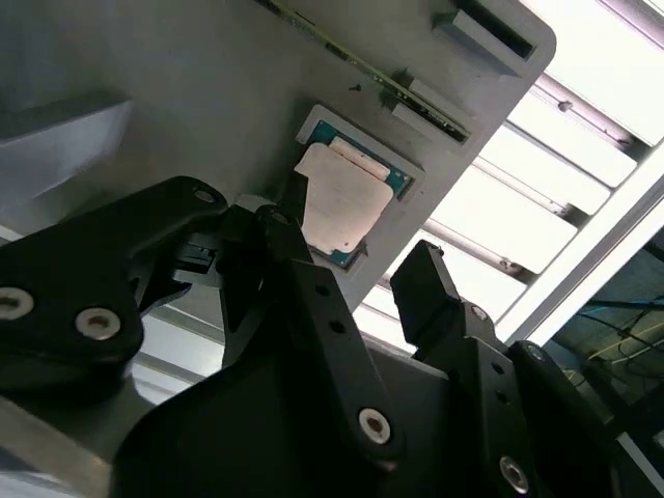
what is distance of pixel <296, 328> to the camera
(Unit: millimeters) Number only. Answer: 82
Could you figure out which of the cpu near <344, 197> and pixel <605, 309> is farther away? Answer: pixel <605, 309>
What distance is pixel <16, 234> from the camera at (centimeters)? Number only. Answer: 20.9
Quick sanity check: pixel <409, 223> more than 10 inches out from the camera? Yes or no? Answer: No
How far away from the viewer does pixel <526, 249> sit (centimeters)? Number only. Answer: 21.7
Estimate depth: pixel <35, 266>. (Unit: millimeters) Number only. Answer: 68
